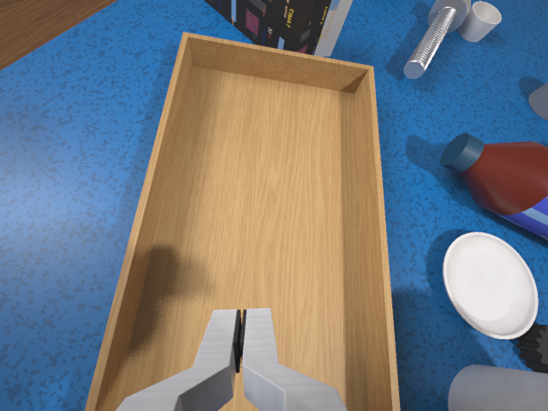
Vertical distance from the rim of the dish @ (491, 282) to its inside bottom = 0.01 m
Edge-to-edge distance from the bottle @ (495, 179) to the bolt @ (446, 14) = 0.08 m
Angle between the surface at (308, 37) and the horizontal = 90 deg
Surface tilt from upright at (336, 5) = 0 deg
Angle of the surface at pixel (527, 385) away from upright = 7 deg
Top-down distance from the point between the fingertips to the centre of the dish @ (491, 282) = 0.20 m
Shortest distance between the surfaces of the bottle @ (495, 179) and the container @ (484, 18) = 0.17 m
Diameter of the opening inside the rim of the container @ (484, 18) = 0.03 m
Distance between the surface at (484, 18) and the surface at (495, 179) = 0.25 m
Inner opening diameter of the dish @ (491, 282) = 0.08 m
